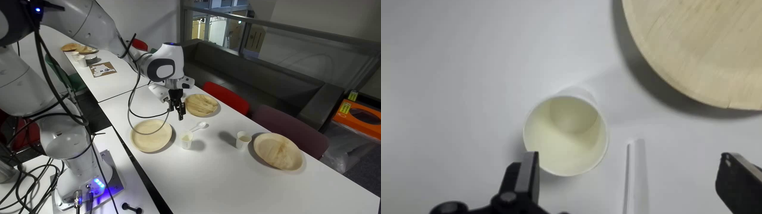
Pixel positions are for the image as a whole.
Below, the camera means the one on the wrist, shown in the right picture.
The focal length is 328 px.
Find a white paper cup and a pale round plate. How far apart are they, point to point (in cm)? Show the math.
White paper cup: at (566, 138), depth ≈ 37.2 cm
Pale round plate: at (740, 23), depth ≈ 32.5 cm
Offset across the image ≈ 20.6 cm
Depth offset = 37.2 − 32.5 = 4.7 cm
Total distance = √(offset across the image² + depth offset²) = √(20.6² + 4.7²) = 21.1 cm
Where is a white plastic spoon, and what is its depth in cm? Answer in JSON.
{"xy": [637, 187], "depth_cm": 39.8}
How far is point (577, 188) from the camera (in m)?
0.408
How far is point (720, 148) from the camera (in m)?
0.371
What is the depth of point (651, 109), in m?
0.365
